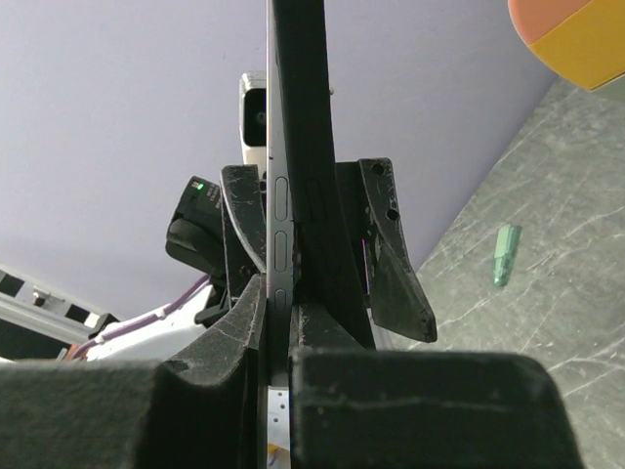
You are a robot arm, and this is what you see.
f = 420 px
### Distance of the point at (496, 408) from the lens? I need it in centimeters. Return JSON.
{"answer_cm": 3}

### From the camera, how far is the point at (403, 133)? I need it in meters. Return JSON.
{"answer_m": 0.68}

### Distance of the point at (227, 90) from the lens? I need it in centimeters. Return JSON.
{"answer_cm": 65}

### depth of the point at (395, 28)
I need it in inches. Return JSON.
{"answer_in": 24}

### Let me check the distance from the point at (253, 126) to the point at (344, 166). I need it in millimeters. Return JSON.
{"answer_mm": 63}

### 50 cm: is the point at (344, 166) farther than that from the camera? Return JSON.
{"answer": false}

